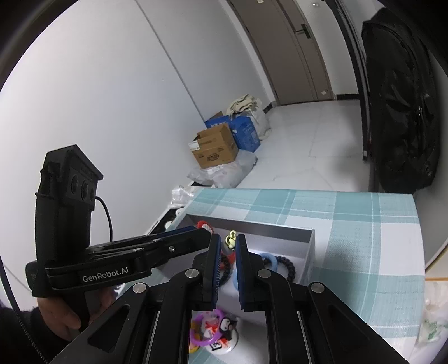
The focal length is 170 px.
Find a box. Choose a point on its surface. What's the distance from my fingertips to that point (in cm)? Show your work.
Where the fingertips would meet: at (229, 242), depth ≈ 12.9 cm
Box: at (213, 147), depth ≈ 106.9 cm
Ahead = object depth - fingertip depth = 106.9 - 12.9 = 94.0 cm
Right of the fingertips ≈ -9.4 cm
Down from the fingertips ≈ -33.8 cm
Distance = √(ahead² + right² + down²) = √(94.0² + (-9.4)² + (-33.8)²) = 100.3 cm
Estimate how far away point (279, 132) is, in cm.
148.9
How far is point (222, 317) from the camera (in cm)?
15.3
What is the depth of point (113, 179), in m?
0.806
